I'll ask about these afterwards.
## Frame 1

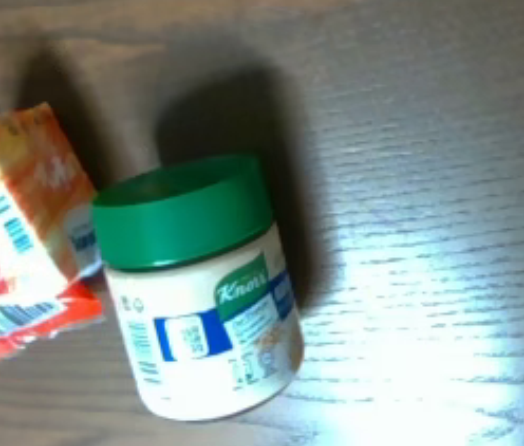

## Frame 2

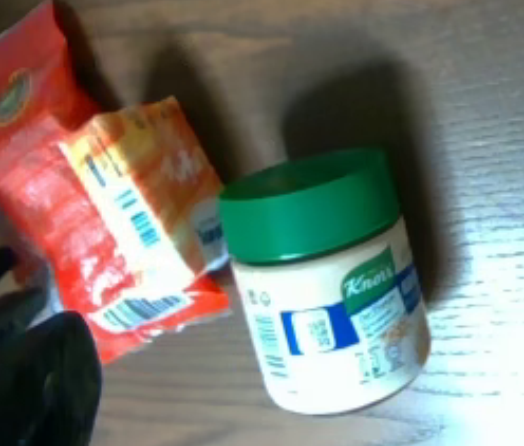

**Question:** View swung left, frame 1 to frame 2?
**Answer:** yes

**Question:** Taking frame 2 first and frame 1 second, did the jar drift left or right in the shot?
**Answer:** left

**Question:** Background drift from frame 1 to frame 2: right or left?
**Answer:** right

